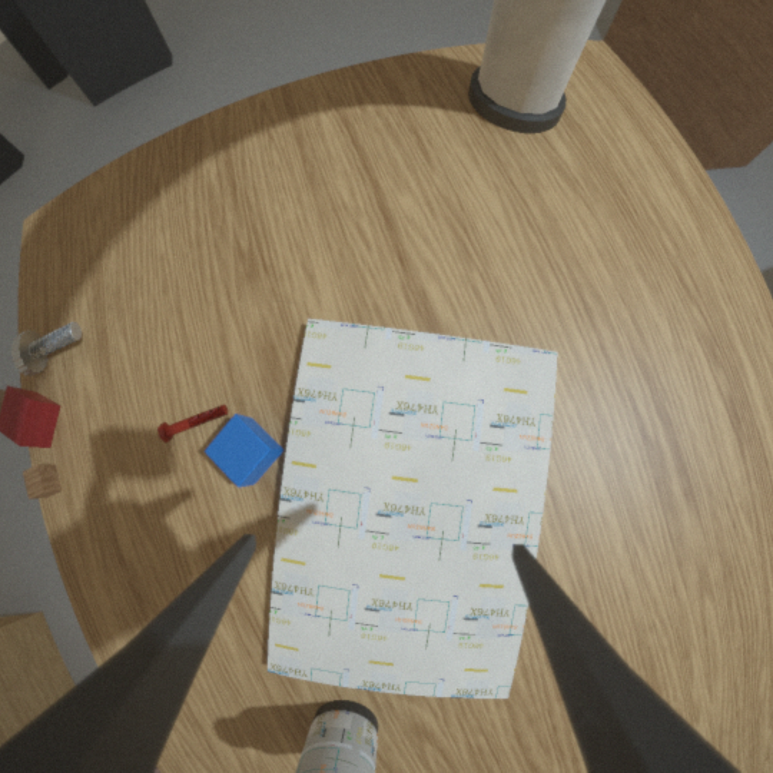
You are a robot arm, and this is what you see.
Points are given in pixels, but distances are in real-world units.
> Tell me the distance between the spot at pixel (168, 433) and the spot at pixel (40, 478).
about 0.132 m
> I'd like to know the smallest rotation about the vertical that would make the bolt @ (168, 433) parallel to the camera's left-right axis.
about 19 deg
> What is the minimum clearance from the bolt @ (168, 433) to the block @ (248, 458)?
about 0.013 m
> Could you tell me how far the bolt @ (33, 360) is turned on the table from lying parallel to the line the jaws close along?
about 17 deg
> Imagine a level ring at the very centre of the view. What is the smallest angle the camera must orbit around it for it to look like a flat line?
about 81 deg
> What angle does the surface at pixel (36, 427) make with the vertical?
about 0 deg
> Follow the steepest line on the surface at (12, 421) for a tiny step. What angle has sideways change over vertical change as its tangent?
about 90 deg
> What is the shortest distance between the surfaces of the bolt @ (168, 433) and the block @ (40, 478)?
about 0.124 m
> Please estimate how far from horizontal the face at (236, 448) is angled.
about 0 deg
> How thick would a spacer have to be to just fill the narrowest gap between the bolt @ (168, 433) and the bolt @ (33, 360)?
about 0.107 m
